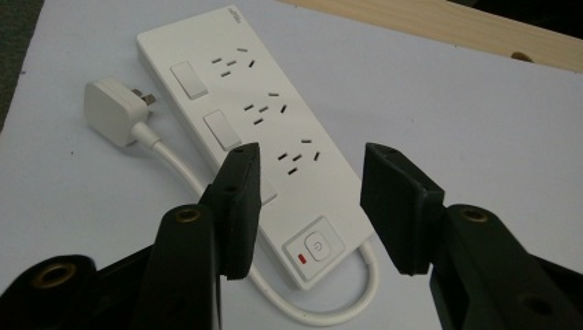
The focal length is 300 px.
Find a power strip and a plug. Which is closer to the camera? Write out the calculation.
Power strip: pixel (206, 58), depth ≈ 22.3 cm
Plug: pixel (114, 105), depth ≈ 18.2 cm
Comparison: 18.2 < 22.3
Closer: plug
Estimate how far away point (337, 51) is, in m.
0.294
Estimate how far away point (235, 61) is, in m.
0.230
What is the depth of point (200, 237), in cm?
6.6
